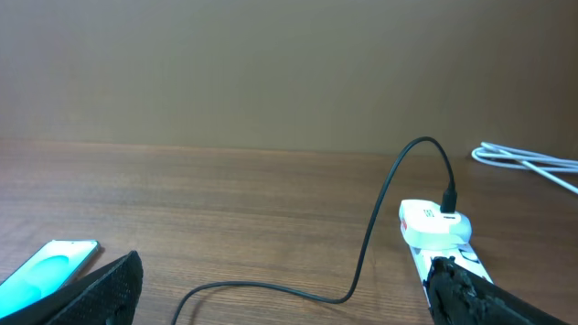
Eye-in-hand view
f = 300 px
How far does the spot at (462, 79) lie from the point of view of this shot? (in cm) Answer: 55.6 centimeters
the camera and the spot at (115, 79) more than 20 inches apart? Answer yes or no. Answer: yes
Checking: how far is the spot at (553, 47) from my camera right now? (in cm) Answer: 51.7 centimeters
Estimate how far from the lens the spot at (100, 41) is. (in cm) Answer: 58.2 centimeters
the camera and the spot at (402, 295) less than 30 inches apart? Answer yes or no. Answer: yes
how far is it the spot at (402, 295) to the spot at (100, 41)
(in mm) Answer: 682 millimeters
